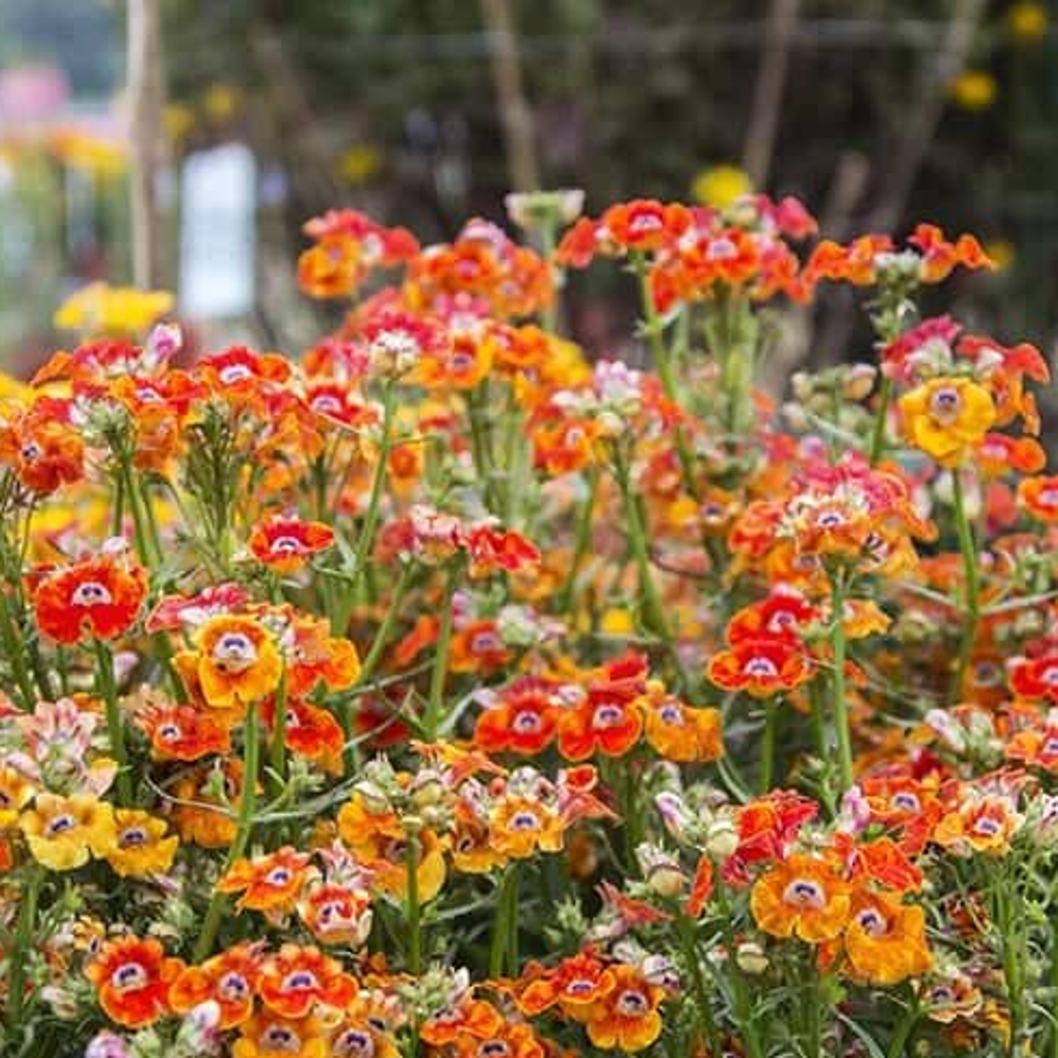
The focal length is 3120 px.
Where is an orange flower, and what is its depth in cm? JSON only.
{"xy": [89, 598], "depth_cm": 68.7}
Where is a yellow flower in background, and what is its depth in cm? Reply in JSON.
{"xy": [113, 310], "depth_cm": 91.5}
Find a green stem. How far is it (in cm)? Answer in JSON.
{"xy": [968, 585], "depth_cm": 81.0}
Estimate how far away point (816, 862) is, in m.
0.660
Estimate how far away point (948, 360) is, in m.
0.786
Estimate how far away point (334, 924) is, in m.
0.653
